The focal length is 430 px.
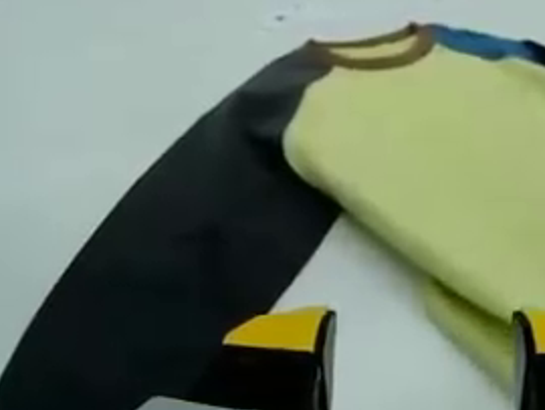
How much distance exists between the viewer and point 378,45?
0.394 meters

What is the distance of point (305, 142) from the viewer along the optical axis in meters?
0.273

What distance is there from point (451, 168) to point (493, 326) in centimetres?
12.1

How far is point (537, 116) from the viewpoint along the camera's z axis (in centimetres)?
30.3

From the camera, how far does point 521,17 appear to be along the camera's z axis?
455mm

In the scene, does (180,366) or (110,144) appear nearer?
(180,366)

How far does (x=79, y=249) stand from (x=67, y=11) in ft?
1.427

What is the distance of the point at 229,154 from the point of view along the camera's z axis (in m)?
0.293

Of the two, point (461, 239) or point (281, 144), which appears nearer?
point (461, 239)

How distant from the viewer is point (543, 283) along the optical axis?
0.667ft

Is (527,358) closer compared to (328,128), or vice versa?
(527,358)

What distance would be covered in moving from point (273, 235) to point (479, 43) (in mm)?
315

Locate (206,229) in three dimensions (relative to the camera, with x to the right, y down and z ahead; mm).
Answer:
(-40, 15, 256)

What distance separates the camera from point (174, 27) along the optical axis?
45.4 cm

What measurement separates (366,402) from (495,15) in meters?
0.501

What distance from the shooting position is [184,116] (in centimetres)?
33.9

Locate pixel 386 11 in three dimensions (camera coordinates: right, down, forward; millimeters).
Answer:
(130, -233, 465)

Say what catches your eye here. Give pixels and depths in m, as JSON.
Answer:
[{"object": "garment", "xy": [517, 192], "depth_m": 0.251}, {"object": "dark grey sleeve", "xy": [132, 303], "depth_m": 0.227}, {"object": "brown collar", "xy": [378, 51], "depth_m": 0.385}, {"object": "white counter", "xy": [132, 61], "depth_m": 0.407}]
